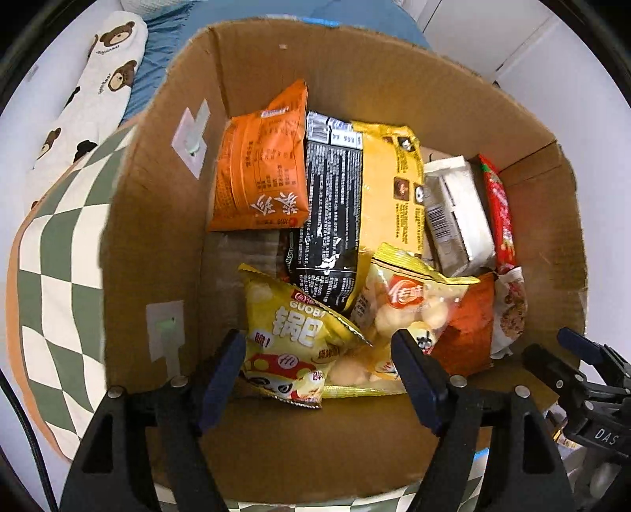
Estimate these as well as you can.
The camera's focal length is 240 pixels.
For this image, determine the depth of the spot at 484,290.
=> 0.170 m
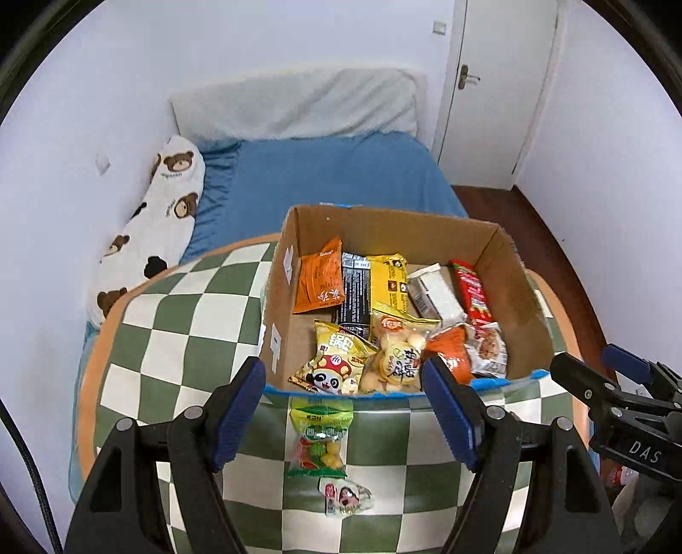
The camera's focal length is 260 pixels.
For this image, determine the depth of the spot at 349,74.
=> 1.119 m
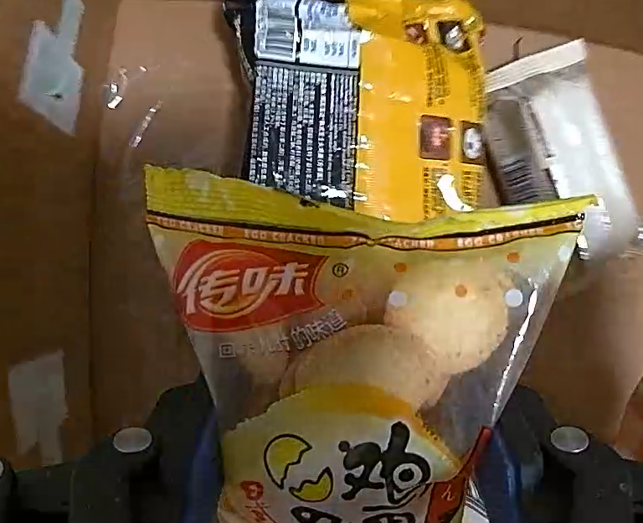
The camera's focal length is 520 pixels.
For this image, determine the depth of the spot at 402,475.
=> 0.090 m
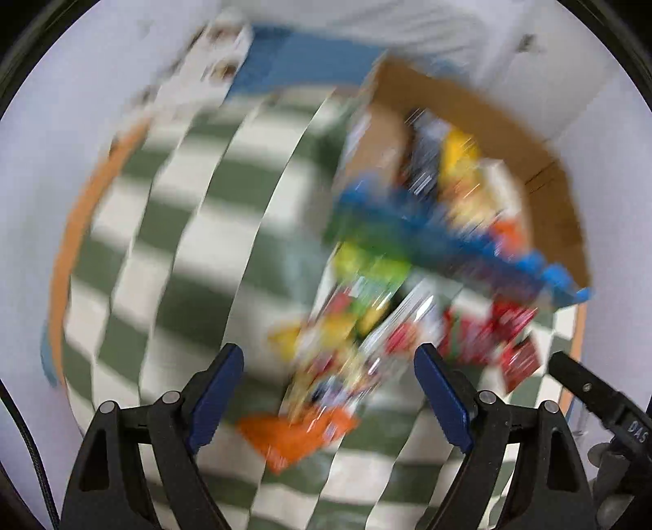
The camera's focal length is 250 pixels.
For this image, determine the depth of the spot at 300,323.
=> 0.234 m
